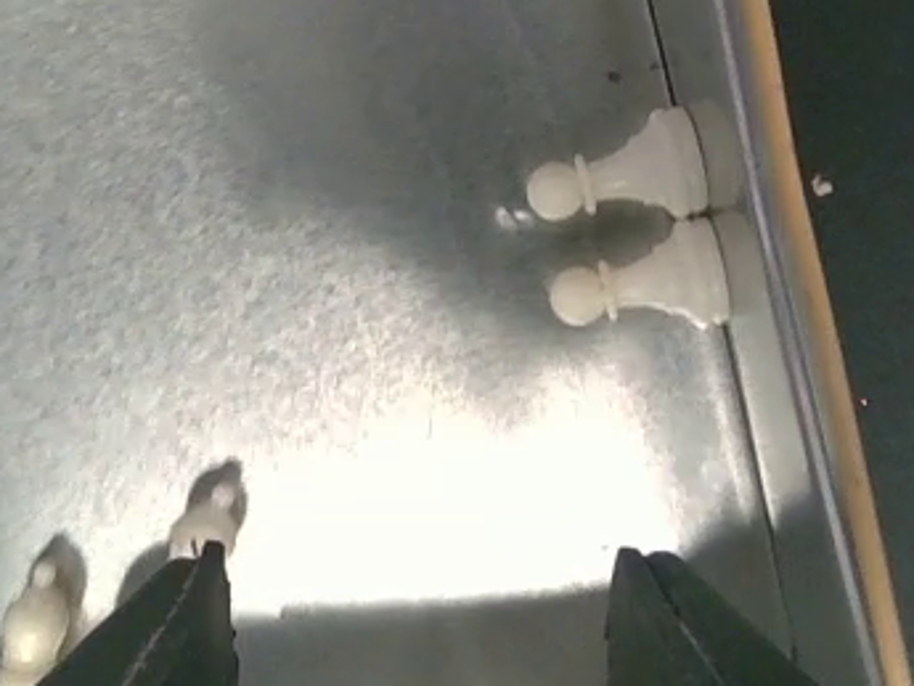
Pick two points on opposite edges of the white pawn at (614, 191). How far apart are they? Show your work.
Real size ≈ 2.5 cm
Endpoints: (550, 222), (701, 150)
Size in pixels = √((701 − 550)² + (222 − 150)²) = 167 px
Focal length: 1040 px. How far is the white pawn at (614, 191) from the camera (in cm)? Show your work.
Depth = focal length × real size ÷ size in pixels = 1040 × 2.5 ÷ 167 = 15.6 cm
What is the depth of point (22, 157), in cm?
16.5
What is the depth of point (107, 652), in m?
0.072
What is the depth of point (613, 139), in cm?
15.7
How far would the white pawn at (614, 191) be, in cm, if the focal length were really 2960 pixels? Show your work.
Depth = focal length × real size ÷ size in pixels = 2960 × 2.5 ÷ 167 = 44.3 cm
